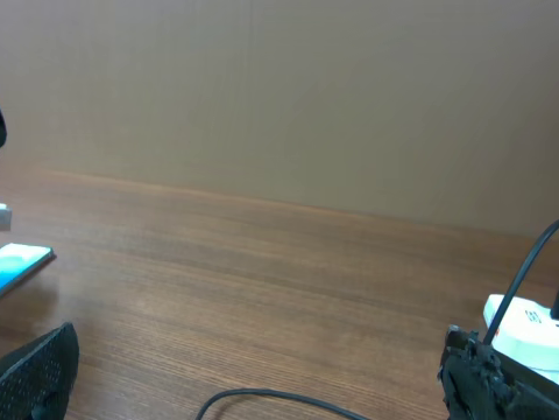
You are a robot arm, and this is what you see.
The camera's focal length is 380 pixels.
| less depth (pixel (69, 267) vs pixel (434, 209)) | Pixel (69, 267). |
| lens-to-pixel (383, 222) distance | 59.7 cm. |
| range pixel (495, 208) to pixel (389, 92) | 23.5 cm. |
| pixel (271, 369) observed depth | 32.4 cm. |
| est. distance pixel (434, 209) to pixel (271, 369) | 39.1 cm. |
